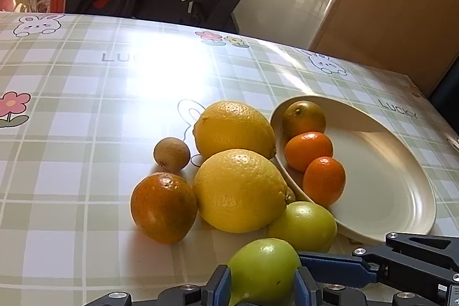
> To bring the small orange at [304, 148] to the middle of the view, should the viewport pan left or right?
right
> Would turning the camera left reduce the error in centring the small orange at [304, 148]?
no
